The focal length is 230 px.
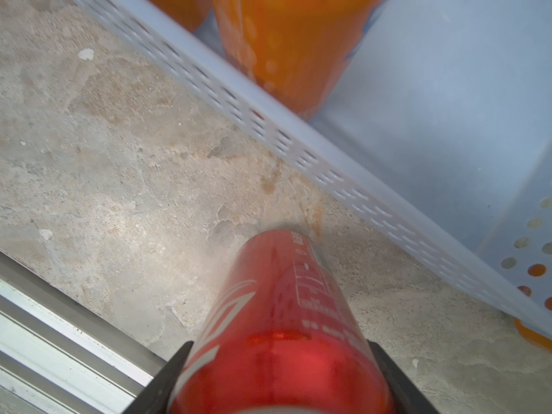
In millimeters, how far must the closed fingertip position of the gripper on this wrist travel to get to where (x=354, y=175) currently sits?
71

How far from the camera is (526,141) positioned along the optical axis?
172mm

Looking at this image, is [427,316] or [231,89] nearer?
[231,89]

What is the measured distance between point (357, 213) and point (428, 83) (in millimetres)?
100

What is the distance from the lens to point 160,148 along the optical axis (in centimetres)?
15.8

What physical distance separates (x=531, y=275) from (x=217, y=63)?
0.20 m

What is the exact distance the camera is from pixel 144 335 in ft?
0.53

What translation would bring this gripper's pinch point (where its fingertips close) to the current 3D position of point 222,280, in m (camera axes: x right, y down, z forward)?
(-0.039, -0.007, 0.070)

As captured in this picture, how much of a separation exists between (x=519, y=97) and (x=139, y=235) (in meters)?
0.28

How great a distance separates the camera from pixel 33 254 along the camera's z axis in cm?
15.5

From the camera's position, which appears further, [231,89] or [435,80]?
[435,80]

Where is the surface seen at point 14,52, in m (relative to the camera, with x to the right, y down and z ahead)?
(-0.163, -0.090, 0.152)

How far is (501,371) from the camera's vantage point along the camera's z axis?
0.18 metres

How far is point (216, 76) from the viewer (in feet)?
0.26

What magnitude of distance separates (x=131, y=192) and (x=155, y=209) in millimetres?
19

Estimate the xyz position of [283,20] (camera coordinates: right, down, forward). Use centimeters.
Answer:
(0.2, -5.0, 7.0)

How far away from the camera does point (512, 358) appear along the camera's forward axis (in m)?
0.18

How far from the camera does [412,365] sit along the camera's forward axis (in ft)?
0.57

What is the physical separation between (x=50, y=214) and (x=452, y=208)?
0.28 metres

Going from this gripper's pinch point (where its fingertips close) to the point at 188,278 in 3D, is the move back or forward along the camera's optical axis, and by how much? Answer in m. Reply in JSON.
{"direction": "forward", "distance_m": 0.069}

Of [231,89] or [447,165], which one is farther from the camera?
[447,165]

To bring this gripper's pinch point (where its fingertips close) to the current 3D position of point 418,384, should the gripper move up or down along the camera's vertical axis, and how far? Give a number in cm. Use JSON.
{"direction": "down", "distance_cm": 7.4}

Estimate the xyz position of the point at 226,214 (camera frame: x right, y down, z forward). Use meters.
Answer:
(-0.034, 0.006, 0.162)

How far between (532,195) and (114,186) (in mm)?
287

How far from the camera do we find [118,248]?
0.16 metres
